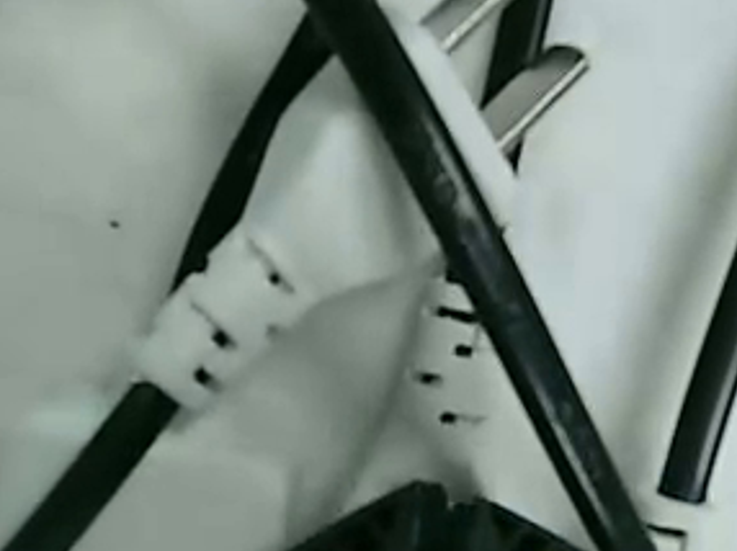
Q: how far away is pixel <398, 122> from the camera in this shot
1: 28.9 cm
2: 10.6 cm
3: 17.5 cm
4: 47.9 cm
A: 2
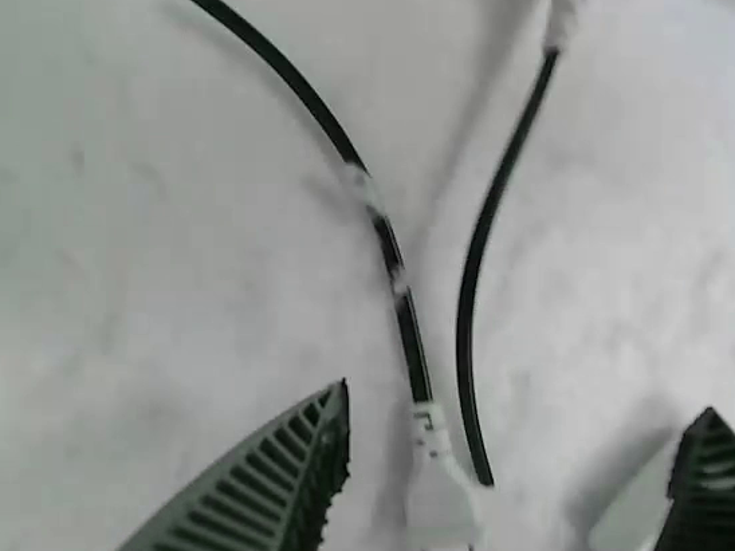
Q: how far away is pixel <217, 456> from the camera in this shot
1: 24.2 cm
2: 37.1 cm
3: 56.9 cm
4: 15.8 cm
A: 4
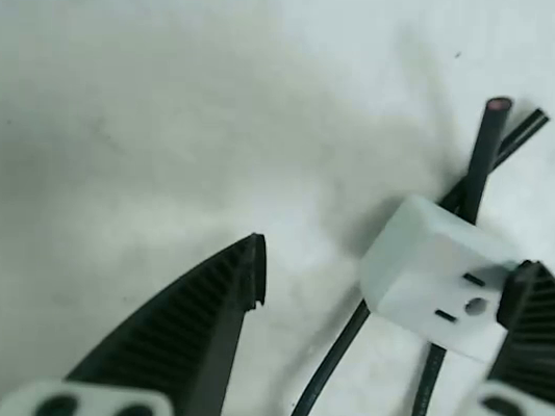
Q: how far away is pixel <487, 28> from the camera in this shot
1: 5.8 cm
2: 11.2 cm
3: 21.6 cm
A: 2
